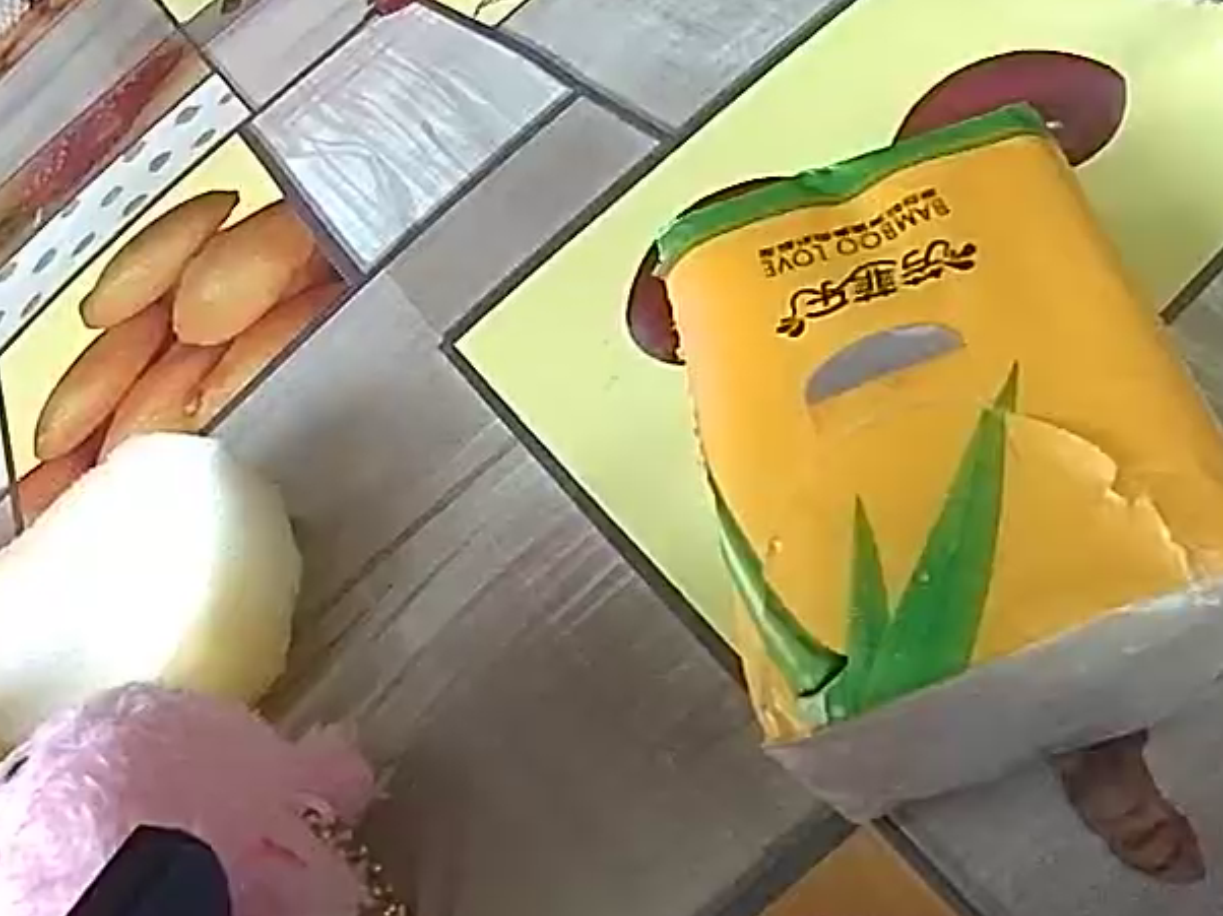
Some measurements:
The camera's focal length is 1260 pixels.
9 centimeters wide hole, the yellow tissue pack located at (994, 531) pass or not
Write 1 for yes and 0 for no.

1

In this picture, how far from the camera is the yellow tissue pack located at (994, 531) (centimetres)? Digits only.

11.1

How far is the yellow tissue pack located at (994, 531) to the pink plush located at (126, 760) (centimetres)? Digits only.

9.1

